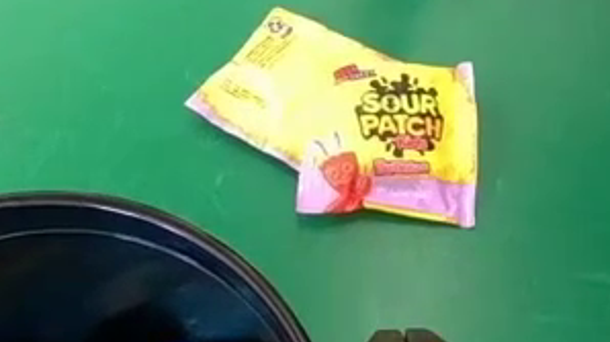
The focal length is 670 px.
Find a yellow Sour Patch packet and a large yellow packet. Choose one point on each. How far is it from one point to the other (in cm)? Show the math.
Yellow Sour Patch packet: pixel (391, 119), depth ≈ 29.0 cm
Large yellow packet: pixel (291, 56), depth ≈ 31.7 cm
Offset across the image ≈ 5.8 cm
Depth offset = 31.7 − 29.0 = 2.7 cm
Total distance = √(offset across the image² + depth offset²) = √(5.8² + 2.7²) = 6.4 cm
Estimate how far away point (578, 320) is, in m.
0.272
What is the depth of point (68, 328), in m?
0.207
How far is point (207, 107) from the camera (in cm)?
30.7
